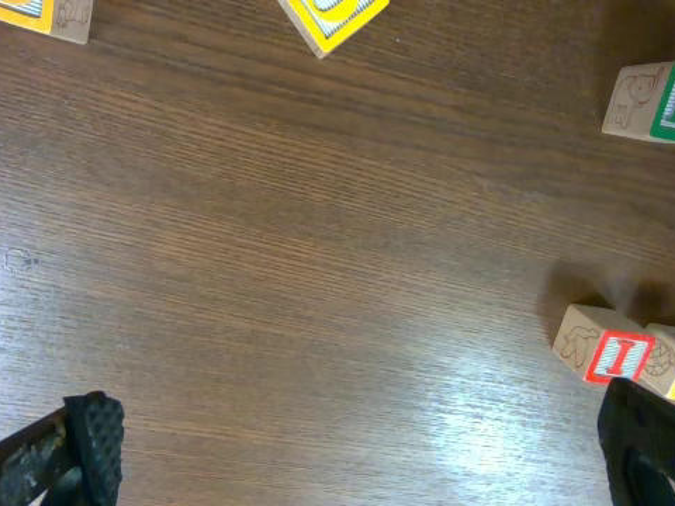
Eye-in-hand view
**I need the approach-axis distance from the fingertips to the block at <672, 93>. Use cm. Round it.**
12

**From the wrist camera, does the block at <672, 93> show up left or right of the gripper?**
right

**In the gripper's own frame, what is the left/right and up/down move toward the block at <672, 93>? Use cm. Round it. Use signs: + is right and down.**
13, -5

